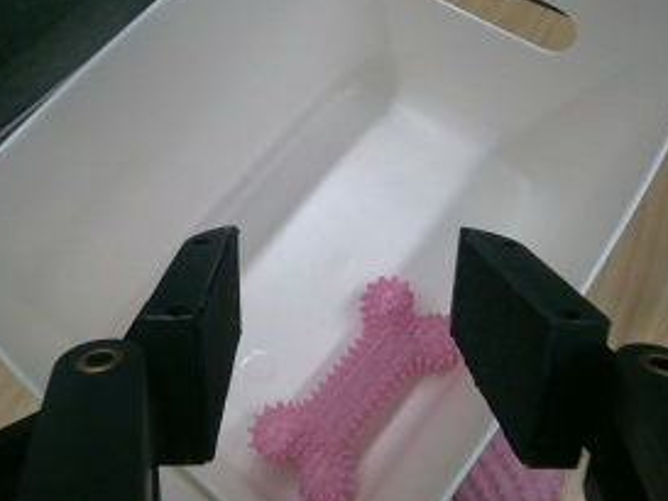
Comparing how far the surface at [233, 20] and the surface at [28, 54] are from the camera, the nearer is the surface at [233, 20].
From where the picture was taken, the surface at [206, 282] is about 82 mm away.
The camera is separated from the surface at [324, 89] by 338 mm.
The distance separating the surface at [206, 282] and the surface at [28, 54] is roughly 1389 mm.
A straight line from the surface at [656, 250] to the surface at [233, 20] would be 272 mm long.
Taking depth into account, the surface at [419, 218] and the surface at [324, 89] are 103 mm apart.
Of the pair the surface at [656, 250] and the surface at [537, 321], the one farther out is the surface at [656, 250].
